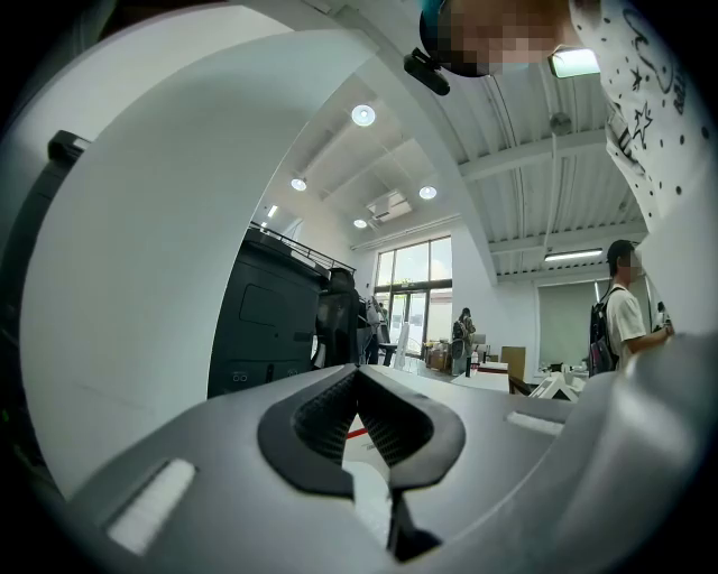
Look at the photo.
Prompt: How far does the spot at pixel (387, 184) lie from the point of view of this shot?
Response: 4.92 m

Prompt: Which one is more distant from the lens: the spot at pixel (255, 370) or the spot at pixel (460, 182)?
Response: the spot at pixel (460, 182)

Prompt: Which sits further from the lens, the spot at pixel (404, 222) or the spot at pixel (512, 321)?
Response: the spot at pixel (404, 222)

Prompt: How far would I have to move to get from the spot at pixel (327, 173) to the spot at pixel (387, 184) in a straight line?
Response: 2.00 m

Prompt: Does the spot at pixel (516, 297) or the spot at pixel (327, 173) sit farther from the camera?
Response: the spot at pixel (327, 173)

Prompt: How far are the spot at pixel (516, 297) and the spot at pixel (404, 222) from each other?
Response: 4.20 m

